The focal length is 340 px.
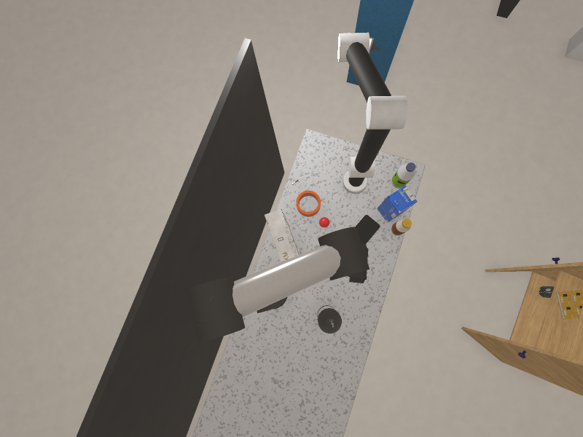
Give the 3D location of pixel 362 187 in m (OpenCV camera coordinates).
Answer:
(0.275, -0.120, 1.306)

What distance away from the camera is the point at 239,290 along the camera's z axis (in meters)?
0.60

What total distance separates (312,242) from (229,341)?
48.8 centimetres

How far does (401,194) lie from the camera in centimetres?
113.4

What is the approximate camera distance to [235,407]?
1.22 m

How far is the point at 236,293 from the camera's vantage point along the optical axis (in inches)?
23.25

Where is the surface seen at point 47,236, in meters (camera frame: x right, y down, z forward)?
(-1.582, 0.116, 2.188)

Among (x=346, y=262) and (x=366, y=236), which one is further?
(x=366, y=236)

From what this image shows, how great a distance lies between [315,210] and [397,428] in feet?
4.61

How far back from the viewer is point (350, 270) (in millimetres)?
669

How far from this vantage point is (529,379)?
6.100 ft

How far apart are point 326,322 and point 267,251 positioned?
0.42 meters

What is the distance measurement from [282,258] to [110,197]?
1.65m

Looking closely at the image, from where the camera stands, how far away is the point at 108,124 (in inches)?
91.12

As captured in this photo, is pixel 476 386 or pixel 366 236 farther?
pixel 476 386

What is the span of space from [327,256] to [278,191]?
1.51 metres

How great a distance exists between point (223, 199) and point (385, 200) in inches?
22.62

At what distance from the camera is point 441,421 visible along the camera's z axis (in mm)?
1847

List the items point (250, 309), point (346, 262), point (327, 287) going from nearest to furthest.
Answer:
point (250, 309) < point (346, 262) < point (327, 287)

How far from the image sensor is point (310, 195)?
133.8 centimetres

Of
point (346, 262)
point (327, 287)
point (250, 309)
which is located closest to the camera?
point (250, 309)

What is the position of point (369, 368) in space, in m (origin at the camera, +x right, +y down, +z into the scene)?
(0.446, 0.857, 1.919)
